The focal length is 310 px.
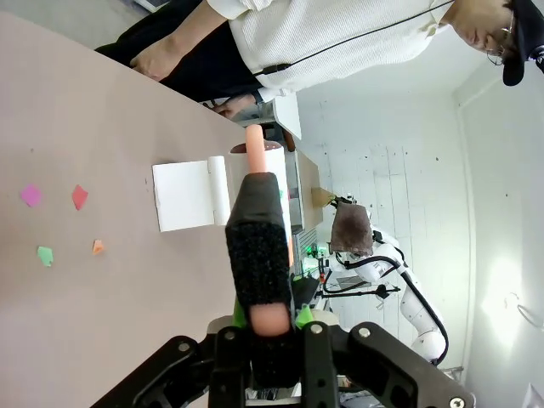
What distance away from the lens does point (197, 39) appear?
53.7cm

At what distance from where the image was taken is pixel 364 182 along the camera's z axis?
3799 millimetres

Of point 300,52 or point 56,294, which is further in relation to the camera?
point 300,52

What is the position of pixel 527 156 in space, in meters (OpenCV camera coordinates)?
(2.069, -0.520, 1.914)

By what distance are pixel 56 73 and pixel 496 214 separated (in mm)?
3554

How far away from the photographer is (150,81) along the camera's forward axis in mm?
429

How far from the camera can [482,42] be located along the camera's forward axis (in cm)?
51.4

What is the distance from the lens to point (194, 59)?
623mm

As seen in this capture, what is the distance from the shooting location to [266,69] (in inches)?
25.21

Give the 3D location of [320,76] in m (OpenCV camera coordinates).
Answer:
(0.103, -0.344, 0.678)

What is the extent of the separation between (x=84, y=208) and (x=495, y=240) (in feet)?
11.679

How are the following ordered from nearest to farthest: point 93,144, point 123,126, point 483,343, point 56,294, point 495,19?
point 56,294 < point 93,144 < point 123,126 < point 495,19 < point 483,343

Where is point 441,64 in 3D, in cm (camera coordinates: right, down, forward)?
(172.6, -163.9, 263.5)

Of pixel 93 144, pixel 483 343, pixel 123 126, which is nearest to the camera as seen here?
pixel 93 144

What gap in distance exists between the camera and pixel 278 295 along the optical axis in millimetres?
102

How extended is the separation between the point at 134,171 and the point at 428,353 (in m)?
1.132

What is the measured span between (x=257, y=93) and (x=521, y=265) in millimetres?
2744

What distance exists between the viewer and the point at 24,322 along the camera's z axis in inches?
8.01

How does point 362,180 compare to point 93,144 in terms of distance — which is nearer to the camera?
point 93,144

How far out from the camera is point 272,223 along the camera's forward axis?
9.4cm

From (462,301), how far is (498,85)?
2.788 metres

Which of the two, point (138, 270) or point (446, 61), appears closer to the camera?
point (138, 270)

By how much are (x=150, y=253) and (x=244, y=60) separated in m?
0.472
